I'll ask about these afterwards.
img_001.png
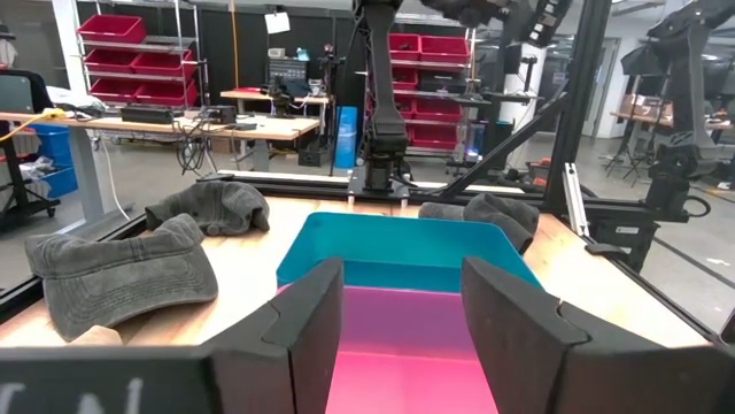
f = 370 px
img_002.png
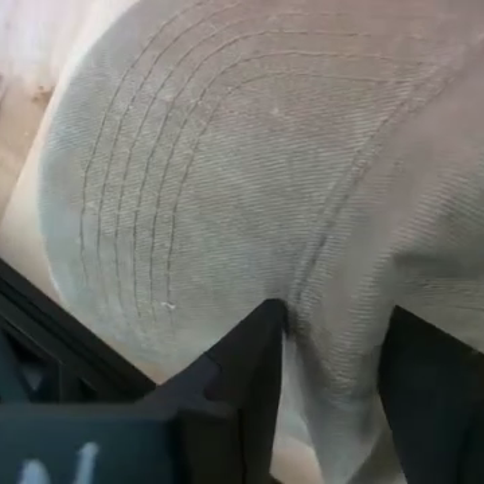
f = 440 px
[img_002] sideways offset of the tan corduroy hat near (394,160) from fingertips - 14 millimetres to the right
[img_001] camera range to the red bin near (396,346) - 349 millimetres
